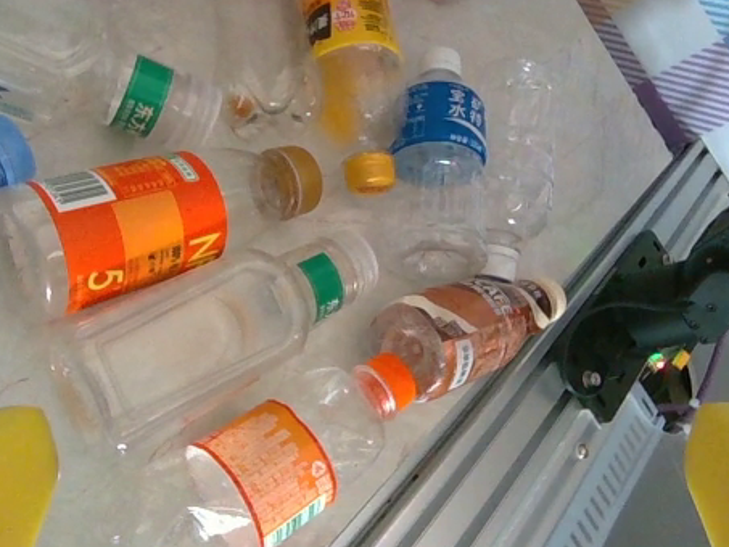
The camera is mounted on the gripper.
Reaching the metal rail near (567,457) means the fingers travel 0.14 metres right, 0.28 metres down and 0.25 metres forward.
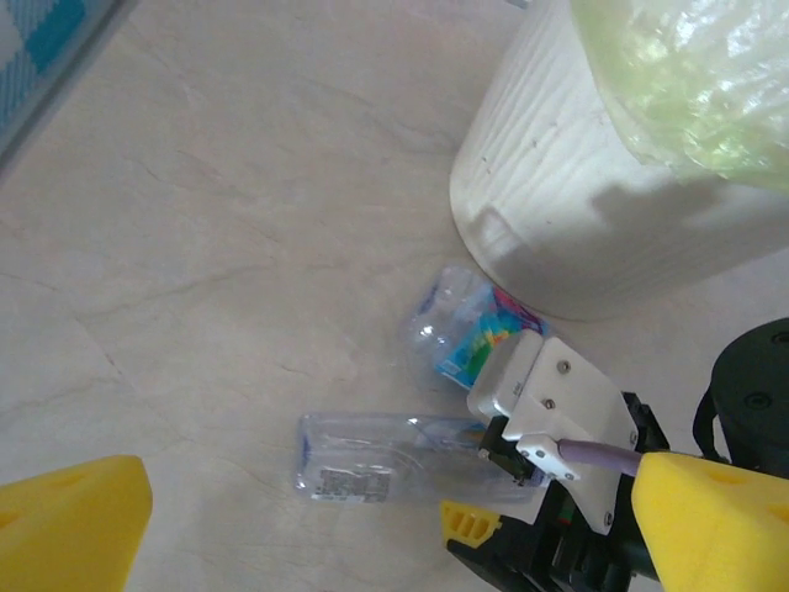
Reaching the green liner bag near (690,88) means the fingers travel 0.12 metres right, 0.06 metres up and 0.14 metres forward.
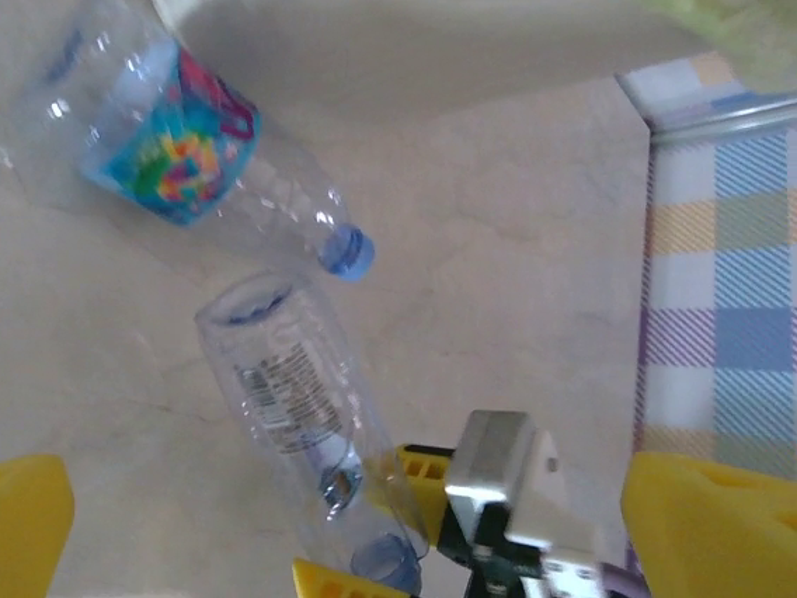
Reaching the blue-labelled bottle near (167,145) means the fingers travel 0.07 metres left, 0.02 metres up and 0.15 metres forward.
